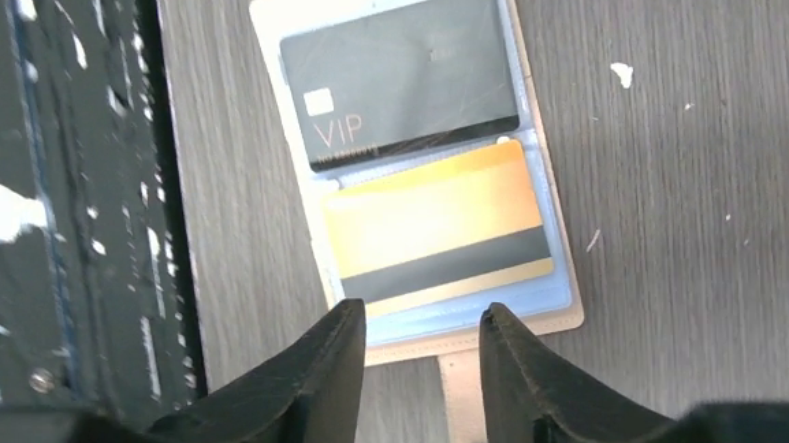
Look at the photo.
Direction in the image for moving the black card at x=399, y=78 to the gold card at x=435, y=229? Pick up or down.
a: down b: up
a
i'm wondering: would 14 centimeters forward take the fingertips past the gold card at x=435, y=229?
a: No b: Yes
b
Moving forward 4.9 centimeters, would the gripper's fingertips stop short of the black card at x=399, y=78?
a: No b: Yes
b
